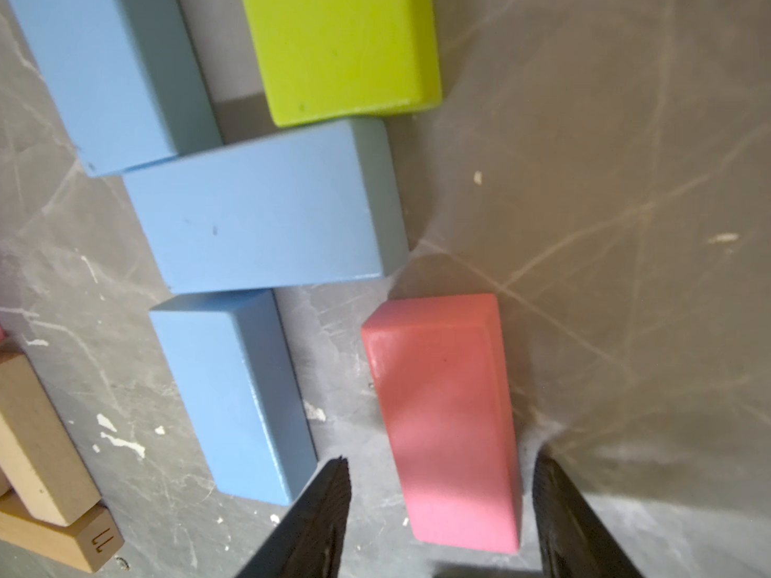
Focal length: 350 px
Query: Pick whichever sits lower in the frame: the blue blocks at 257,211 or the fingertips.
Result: In the frame, the fingertips appear lower than the blue blocks at 257,211.
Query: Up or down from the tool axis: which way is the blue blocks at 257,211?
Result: You'd move up.
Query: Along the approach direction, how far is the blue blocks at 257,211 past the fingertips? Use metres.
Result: It's 0.010m.
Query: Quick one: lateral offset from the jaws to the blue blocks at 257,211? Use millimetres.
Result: Maybe 38mm left.
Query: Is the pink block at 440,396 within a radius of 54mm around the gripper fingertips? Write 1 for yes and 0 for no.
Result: 1
